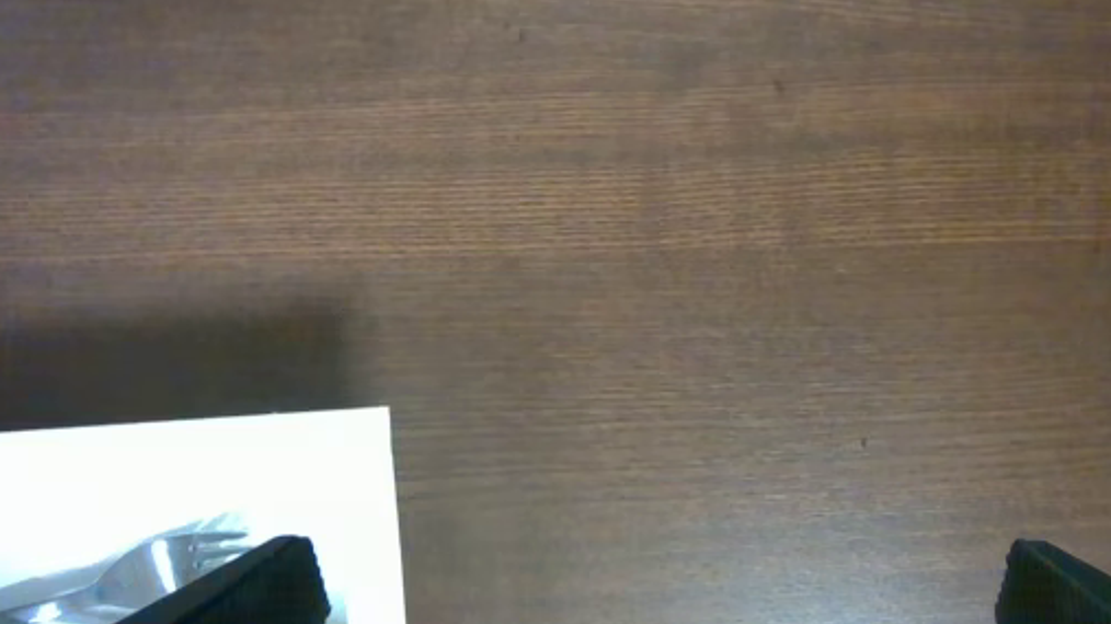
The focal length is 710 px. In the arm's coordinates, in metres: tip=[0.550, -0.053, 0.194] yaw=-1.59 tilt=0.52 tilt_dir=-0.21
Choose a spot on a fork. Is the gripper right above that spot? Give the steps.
Fork: at (169, 559)
Where the gripper would land: (601, 434)
Error right in the image ~ -0.165 m
Error up in the image ~ -0.047 m
Image right, in the arm's axes = (cos(yaw), sin(yaw)) = (cos(-1.59), sin(-1.59)) = (-0.019, -1.000)
Image up, in the arm's axes = (-sin(yaw), cos(yaw)) = (1.000, -0.019)
Move = error right * image right + error up * image up = -0.165 * (-0.019, -1.000) + (-0.047) * (1.000, -0.019) = (-0.044, 0.166) m
Target = tip + move = (0.550, -0.053) + (-0.044, 0.166) = (0.506, 0.113) m
Distance to move = sqrt((-0.044)**2 + 0.166**2) = 0.172 m
Lined up (within 0.02 m)? 0.172 >= 0.02, so no
